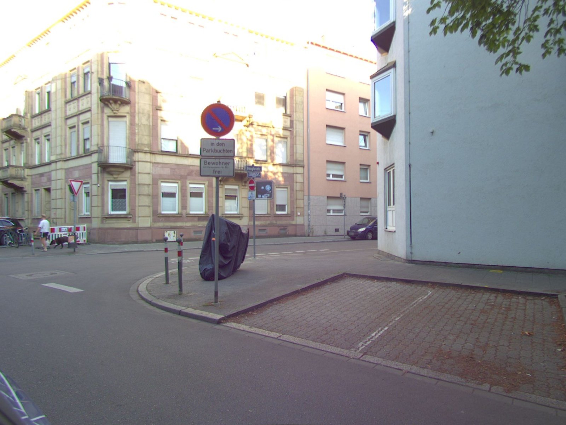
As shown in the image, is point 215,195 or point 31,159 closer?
point 215,195

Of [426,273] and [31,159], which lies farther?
[31,159]

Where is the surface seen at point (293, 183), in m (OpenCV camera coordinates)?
(0.76, -2.02, 25.72)

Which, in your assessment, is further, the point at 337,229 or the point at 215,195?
the point at 337,229

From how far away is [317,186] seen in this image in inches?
1050

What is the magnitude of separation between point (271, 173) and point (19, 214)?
19.3 meters

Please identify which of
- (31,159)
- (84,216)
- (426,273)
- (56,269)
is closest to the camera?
(426,273)

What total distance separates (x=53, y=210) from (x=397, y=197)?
22.4 meters

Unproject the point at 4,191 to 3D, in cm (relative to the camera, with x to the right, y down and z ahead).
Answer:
(-2267, -166, 2914)

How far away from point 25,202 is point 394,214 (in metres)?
26.7

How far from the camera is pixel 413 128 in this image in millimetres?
9872

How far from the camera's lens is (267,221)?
24.5 metres

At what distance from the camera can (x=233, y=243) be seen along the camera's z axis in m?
8.88

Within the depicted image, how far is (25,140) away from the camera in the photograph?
25988mm

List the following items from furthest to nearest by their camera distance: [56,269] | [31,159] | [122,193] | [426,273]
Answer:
[31,159] → [122,193] → [56,269] → [426,273]

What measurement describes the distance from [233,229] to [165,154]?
13.8 metres

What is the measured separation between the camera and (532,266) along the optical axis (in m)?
8.19

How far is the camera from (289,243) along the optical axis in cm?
2235

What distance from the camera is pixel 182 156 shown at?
843 inches

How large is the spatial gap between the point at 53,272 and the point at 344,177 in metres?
21.9

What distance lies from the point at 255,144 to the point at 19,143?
18268 millimetres

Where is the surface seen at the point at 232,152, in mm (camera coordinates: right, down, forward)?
(-836, -988, 5981)

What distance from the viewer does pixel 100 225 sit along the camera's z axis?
1996 centimetres
